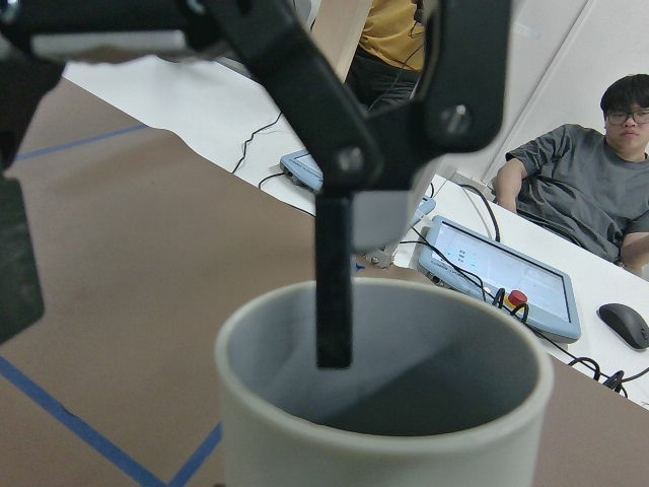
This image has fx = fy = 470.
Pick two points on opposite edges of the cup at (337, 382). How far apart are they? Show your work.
Physical span ~ 7.5 cm
Opposite edges: (219, 382), (552, 382)
Span in the image = 552 - 219 = 333 px
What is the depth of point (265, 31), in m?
0.09
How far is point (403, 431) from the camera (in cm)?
14.8
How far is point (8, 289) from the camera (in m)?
0.10
